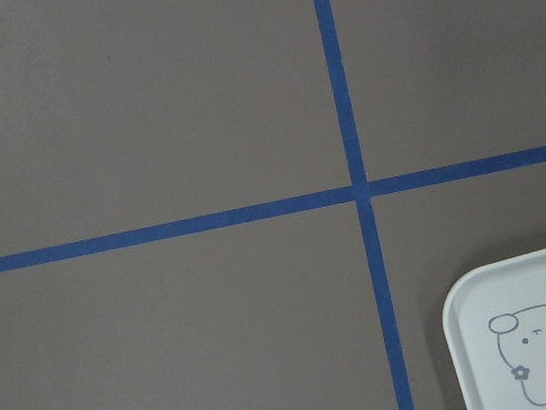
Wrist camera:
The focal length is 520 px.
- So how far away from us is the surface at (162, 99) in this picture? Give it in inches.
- Approximately 13.5 in.
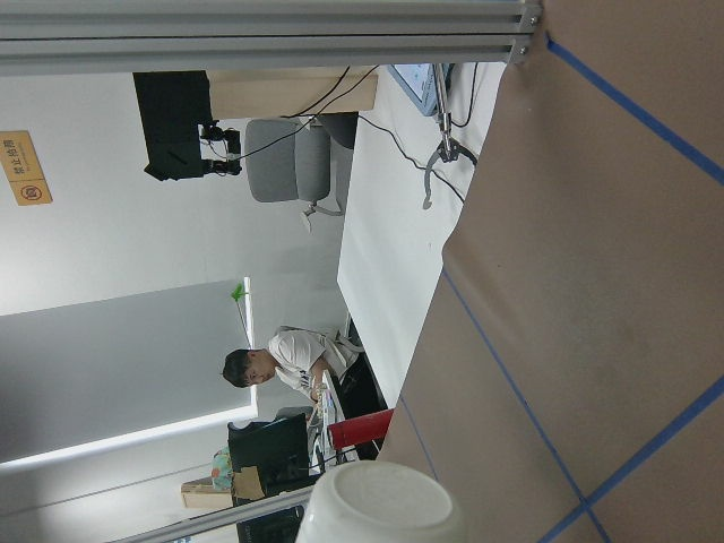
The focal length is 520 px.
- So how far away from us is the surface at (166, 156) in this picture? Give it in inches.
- Approximately 48.3 in.
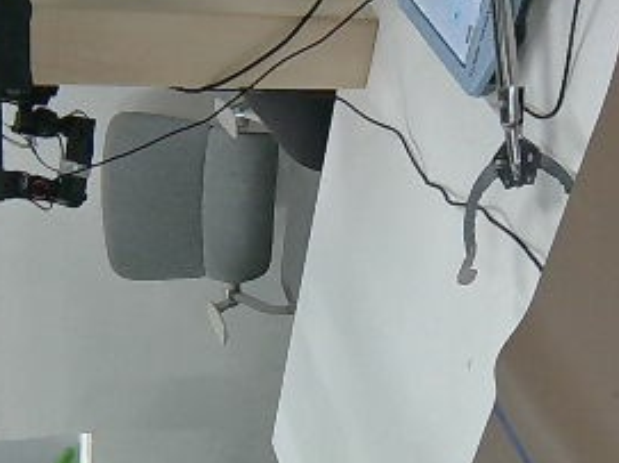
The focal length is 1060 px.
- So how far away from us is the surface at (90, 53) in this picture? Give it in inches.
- Approximately 47.8 in.
